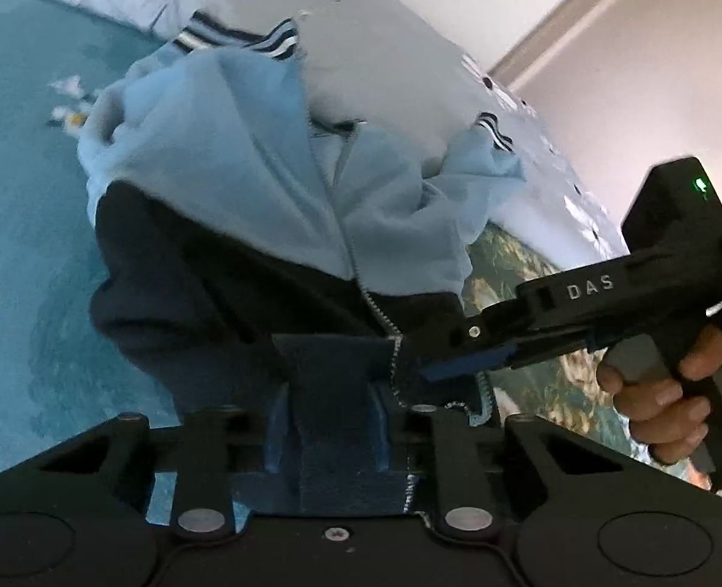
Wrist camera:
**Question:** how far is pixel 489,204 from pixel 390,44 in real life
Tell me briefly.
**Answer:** They're about 0.417 m apart.

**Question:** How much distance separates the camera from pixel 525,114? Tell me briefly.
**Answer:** The depth is 1.362 m.

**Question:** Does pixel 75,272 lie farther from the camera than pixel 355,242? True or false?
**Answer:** false

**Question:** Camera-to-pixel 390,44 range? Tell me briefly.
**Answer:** About 0.751 m.

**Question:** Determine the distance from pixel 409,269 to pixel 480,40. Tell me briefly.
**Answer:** My estimate is 1.714 m.

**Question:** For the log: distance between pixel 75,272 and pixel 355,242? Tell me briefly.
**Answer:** Close to 0.216 m.

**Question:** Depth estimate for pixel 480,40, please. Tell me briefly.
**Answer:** Pixel 480,40 sits about 1.668 m away.

